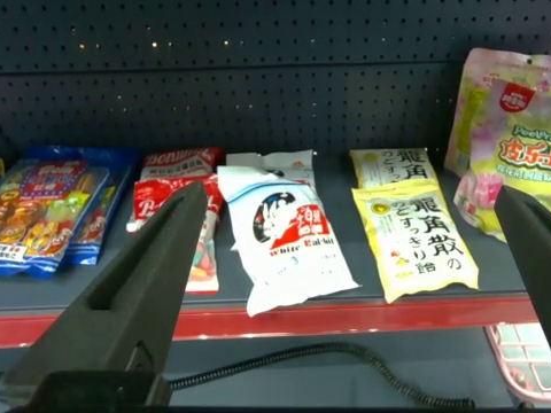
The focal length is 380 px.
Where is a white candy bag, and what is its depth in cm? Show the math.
Location: (286, 230)
Endpoints: (236, 242), (325, 217)
Apparent size = √((325 - 236)² + (242 - 217)²) = 92 px
True size ≈ 11.7 cm
Depth = focal length × true size / apparent size = 380 × 11.7 / 92 = 48.3 cm
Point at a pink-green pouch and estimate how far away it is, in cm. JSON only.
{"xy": [528, 126], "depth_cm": 45.5}
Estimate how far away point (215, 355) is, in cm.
80.4
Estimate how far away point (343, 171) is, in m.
0.613
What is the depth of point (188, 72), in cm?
53.5
